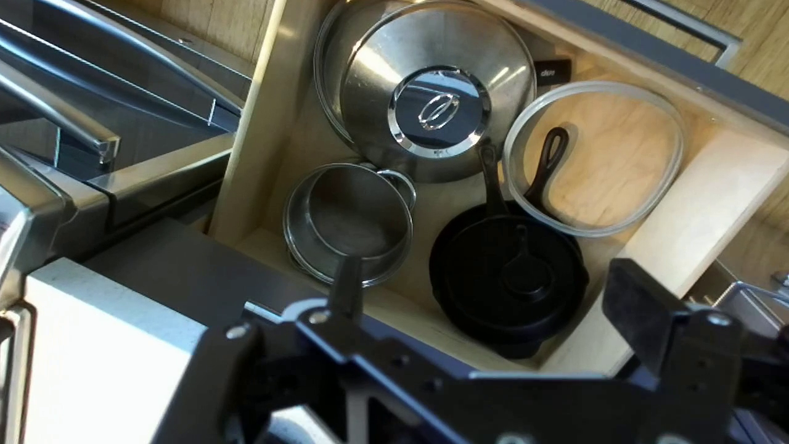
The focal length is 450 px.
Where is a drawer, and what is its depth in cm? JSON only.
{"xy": [709, 210], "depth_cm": 59.5}
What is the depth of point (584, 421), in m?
0.08
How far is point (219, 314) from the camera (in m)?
0.46
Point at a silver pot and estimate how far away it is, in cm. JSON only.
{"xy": [348, 222], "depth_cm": 82.7}
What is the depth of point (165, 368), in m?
0.42
